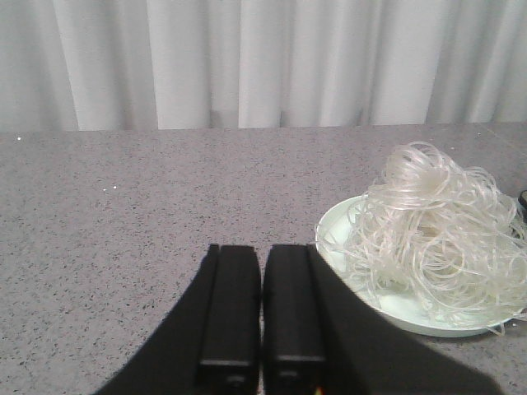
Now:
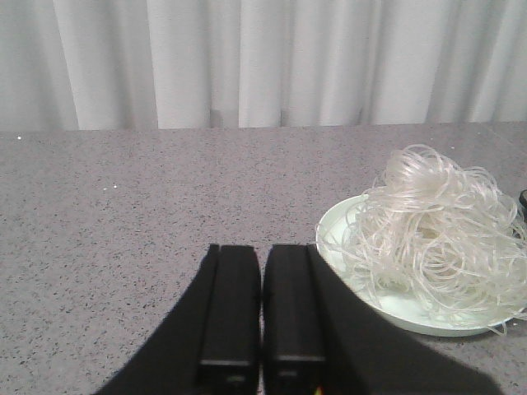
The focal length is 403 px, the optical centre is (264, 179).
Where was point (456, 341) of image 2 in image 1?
[455, 342]
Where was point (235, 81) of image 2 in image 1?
[234, 82]
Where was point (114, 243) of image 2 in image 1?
[114, 243]
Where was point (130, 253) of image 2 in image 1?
[130, 254]
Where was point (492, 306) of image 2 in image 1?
[491, 306]
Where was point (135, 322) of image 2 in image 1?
[134, 323]
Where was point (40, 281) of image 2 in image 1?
[40, 282]
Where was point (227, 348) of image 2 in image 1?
on the gripper
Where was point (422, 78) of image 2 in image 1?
[422, 78]
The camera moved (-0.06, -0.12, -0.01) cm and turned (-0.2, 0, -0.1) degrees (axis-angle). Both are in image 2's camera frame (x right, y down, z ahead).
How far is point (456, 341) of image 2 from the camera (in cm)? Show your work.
In image 1: (455, 342)
Lens distortion: small
Corrected for the turn = (455, 342) rotated by (0.2, 0, 0.1) degrees = (454, 341)
Parallax in x = 454 - 456 = -2 px, too small to triangulate
Depth by eye ~ 30.6 cm
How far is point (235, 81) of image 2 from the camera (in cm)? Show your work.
In image 1: (234, 82)
Lens distortion: small
Corrected for the turn = (234, 82) rotated by (0.2, 0, 0.1) degrees = (234, 80)
Parallax in x = 234 - 235 = -1 px, too small to triangulate
Depth by eye ~ 65.6 cm
